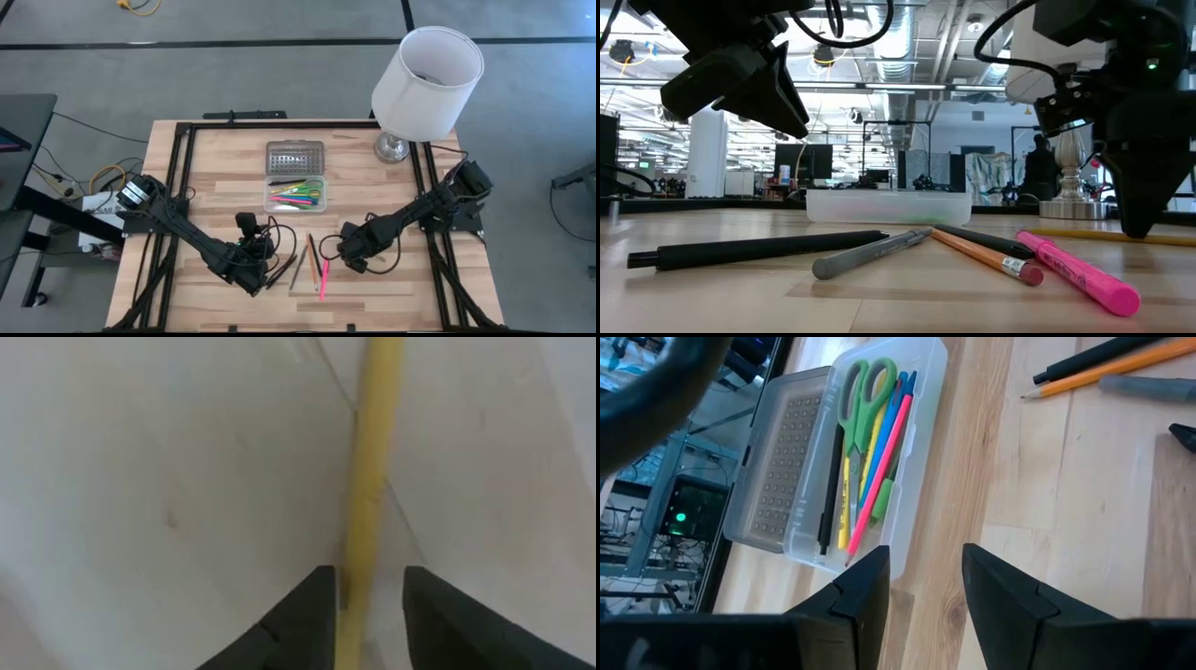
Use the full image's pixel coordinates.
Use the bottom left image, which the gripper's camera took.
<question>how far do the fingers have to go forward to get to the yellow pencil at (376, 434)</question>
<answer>0.006 m</answer>
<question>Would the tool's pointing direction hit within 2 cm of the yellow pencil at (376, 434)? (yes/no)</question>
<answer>no</answer>
